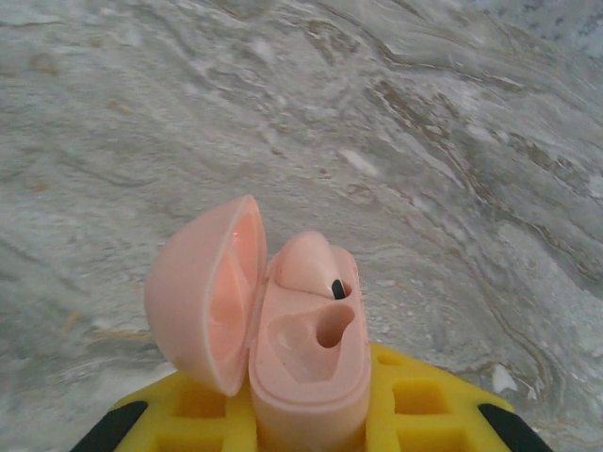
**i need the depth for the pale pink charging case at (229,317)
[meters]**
About 0.064 meters.

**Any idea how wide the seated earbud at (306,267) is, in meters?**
About 0.013 meters.

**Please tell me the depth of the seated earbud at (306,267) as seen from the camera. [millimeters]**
About 76 millimeters.

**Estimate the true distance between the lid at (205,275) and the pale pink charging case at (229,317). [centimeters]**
About 1.2 centimeters.

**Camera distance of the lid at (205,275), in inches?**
About 2.2 inches.

